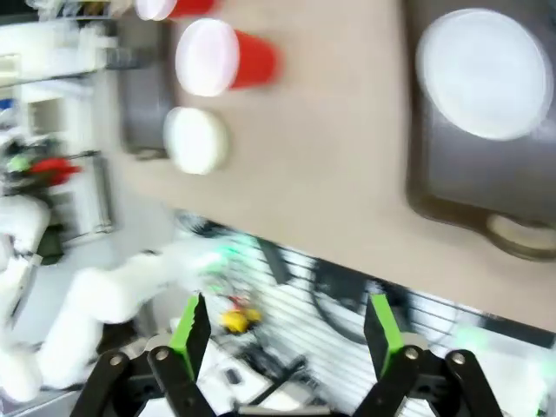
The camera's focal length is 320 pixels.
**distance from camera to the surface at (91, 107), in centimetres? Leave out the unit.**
317

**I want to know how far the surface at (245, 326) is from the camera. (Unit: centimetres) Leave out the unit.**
81

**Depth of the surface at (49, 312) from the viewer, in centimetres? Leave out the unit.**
313

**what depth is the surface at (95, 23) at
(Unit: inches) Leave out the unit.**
86

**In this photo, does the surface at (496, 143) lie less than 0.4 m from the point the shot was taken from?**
yes

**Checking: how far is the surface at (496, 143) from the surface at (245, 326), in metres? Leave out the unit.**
0.73

